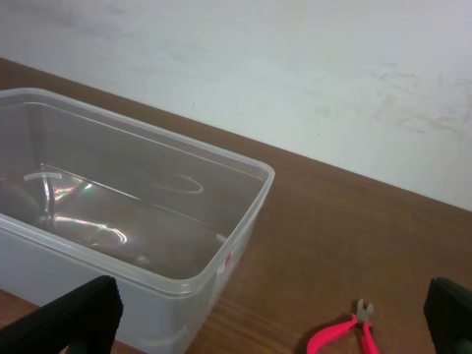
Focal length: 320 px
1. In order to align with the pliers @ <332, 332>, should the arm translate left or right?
right
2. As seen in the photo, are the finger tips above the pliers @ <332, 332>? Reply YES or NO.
YES
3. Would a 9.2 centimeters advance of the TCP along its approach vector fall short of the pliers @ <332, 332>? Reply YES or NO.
YES
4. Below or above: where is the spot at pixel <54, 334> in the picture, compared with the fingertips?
below
